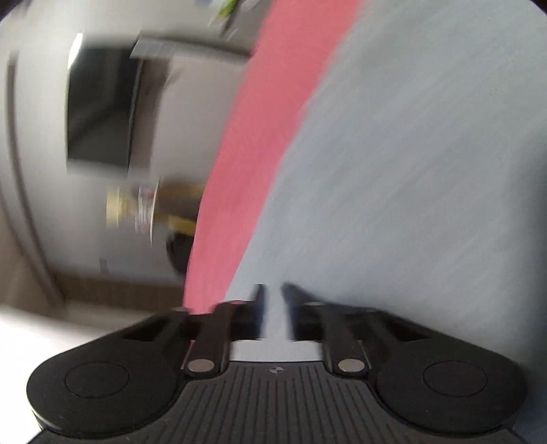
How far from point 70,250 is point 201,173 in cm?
161.4

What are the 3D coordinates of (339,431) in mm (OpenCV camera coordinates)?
(12, 38, 38)

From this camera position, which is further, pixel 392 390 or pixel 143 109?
pixel 143 109

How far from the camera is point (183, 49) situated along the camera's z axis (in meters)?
1.01

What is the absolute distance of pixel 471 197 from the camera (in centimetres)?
6.3

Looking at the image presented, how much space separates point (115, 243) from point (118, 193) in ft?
1.84

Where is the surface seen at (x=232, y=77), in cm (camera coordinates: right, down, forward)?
(-30.1, -101.8, 140.3)

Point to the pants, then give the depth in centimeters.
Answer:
(410, 170), 8.8 centimeters

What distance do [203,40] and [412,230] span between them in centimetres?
159.8

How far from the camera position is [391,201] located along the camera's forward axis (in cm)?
9.7

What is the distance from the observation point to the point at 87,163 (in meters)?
1.44

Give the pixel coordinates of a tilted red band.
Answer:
(236, 170)

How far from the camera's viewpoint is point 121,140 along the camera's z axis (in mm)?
1416

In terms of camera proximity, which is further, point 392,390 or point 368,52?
point 368,52

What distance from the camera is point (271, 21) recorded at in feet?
0.90

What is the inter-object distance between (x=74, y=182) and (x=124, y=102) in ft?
2.72

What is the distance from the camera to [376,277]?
101 mm

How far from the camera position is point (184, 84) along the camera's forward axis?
136.4 cm

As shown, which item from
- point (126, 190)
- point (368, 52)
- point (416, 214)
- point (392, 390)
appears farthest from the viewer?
point (126, 190)
